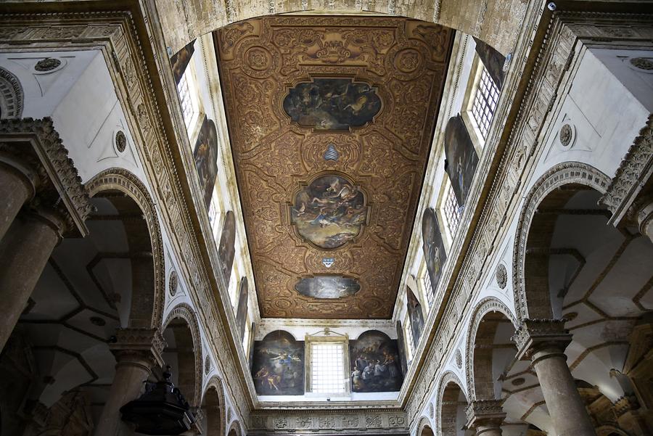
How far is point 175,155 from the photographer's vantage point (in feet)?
29.7

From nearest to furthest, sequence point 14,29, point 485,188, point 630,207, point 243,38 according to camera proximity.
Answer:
point 630,207, point 14,29, point 485,188, point 243,38

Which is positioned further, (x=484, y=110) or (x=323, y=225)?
(x=323, y=225)

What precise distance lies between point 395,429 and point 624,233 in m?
12.6

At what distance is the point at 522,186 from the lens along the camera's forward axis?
8.52m

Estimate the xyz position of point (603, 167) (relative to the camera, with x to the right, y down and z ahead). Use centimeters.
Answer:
(351, -64, 616)

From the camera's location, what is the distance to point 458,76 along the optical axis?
1198cm

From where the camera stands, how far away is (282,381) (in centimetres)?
1977

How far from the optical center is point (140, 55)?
729 centimetres

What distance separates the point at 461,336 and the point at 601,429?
6.02 meters

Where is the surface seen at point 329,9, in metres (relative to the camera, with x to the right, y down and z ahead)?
(0.05, -4.22, 9.78)

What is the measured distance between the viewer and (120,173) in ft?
23.1

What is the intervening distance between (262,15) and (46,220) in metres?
6.18

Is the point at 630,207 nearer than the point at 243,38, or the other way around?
the point at 630,207

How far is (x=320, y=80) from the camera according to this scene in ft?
42.9

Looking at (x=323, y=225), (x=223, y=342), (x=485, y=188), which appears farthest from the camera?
(x=323, y=225)

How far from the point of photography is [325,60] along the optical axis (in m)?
12.6

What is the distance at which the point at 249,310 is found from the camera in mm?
19391

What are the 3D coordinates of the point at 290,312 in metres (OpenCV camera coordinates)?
(-1.57, 4.12, 21.19)

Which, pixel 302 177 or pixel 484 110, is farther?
pixel 302 177

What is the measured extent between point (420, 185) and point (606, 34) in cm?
896

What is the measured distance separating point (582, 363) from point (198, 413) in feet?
31.6

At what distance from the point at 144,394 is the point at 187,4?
6.49 m
